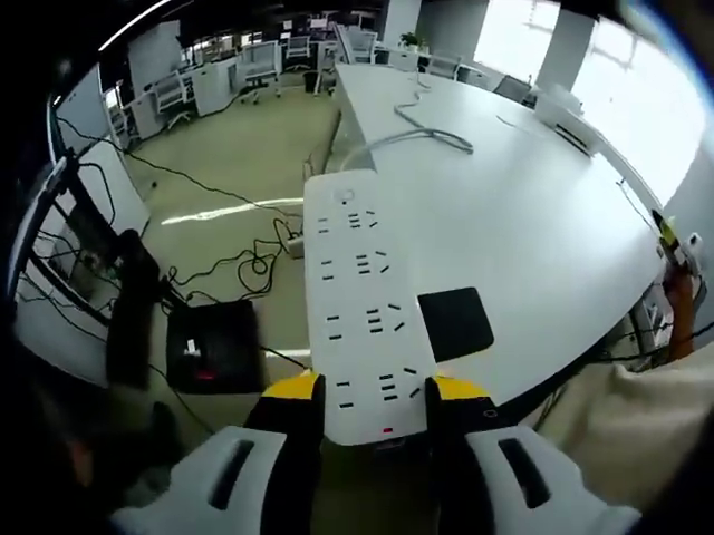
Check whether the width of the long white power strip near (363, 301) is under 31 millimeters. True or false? false
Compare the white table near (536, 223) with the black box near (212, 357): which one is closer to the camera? The white table, it seems.
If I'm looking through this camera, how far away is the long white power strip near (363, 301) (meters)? I'd say 0.150 meters.
